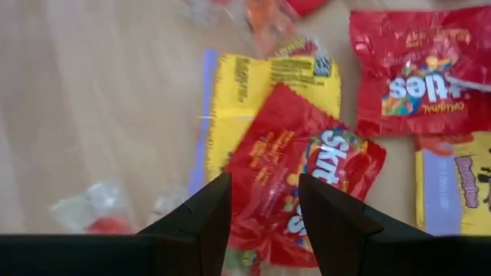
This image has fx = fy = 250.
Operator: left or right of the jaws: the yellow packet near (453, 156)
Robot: Right
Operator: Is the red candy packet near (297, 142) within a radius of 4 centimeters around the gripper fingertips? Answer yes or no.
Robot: Yes
